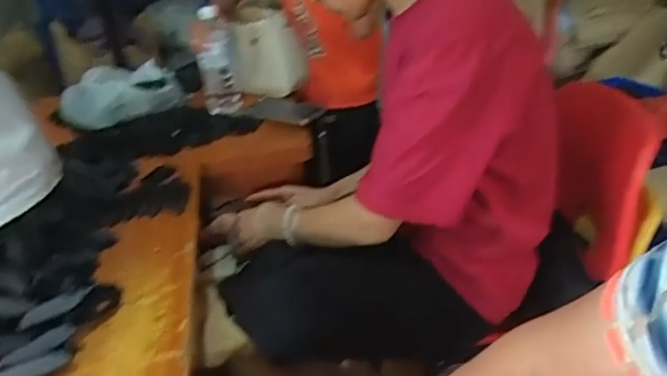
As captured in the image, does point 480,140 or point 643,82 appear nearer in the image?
point 480,140

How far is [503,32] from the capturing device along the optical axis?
0.638 metres

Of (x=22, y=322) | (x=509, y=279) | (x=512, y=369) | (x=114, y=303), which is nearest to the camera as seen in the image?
(x=512, y=369)

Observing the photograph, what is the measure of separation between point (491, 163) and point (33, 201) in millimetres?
529

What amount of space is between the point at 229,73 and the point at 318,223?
53.7cm

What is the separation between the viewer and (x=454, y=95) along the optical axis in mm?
613

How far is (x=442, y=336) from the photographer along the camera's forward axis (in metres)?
0.758

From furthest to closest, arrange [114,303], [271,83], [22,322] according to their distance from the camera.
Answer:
[271,83]
[114,303]
[22,322]

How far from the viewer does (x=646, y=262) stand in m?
0.296

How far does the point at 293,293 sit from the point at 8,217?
12.75 inches

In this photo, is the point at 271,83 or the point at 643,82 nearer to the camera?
the point at 271,83

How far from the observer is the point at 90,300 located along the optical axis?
2.108 ft

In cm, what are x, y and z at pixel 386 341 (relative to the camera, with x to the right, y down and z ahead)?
(6.7, 19.5, 70.7)

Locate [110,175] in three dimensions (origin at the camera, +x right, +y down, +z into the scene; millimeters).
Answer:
(-347, -19, 866)

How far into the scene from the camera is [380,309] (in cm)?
68.7

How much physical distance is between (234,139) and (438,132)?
47.6 centimetres

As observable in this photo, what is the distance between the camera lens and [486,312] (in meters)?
0.778

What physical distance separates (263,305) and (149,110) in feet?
2.106

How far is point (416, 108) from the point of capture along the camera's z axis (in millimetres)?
617

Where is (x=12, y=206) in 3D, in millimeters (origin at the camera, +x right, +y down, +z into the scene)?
(-352, 20, 612)

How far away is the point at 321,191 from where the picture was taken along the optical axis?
94.9 centimetres

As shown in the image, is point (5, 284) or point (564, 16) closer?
point (5, 284)

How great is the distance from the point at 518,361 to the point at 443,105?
1.084 ft
